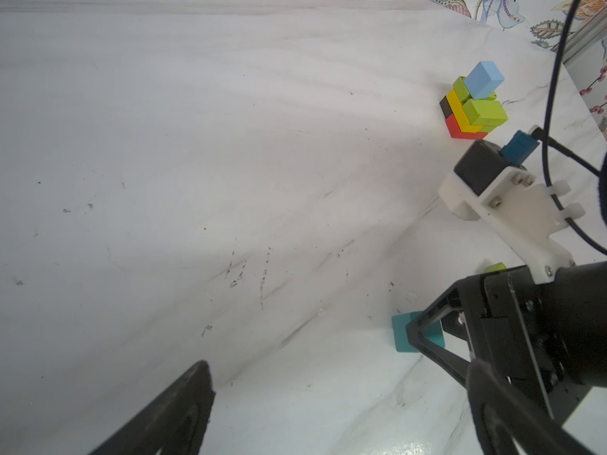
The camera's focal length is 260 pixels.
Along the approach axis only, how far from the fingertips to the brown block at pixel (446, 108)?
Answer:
35.5 centimeters.
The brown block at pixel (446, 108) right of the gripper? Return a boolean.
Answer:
True
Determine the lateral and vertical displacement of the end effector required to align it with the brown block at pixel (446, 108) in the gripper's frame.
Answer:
Right by 16.1 centimeters, up by 6.0 centimeters.
